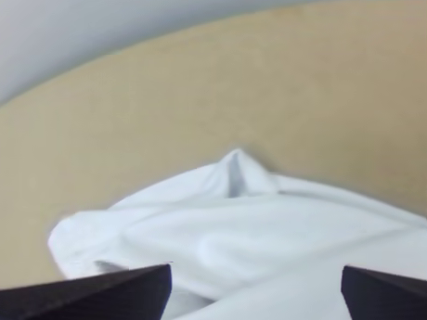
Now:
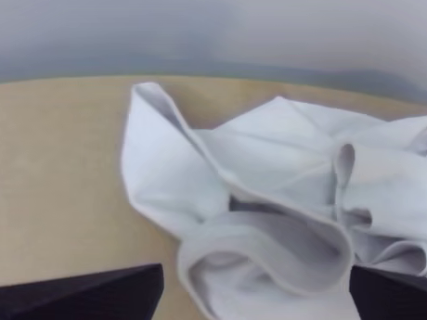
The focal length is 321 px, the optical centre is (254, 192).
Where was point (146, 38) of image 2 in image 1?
[210, 6]
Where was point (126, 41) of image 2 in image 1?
[200, 10]
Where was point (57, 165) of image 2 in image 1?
[179, 70]
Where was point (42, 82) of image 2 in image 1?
[155, 41]
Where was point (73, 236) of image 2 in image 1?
[196, 96]
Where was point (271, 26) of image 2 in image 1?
out of view
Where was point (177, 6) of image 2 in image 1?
out of view
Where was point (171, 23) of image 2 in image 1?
out of view
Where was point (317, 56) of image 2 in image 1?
out of view
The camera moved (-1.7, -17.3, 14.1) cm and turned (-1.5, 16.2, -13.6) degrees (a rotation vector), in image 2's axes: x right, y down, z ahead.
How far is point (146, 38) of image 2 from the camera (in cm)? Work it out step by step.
Same point in image 1: (210, 6)
Lens distortion: too large to triangulate
Depth: about 23.5 cm
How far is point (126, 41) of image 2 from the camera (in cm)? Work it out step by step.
Same point in image 1: (200, 10)
Lens distortion: too large to triangulate
Depth: about 23.2 cm
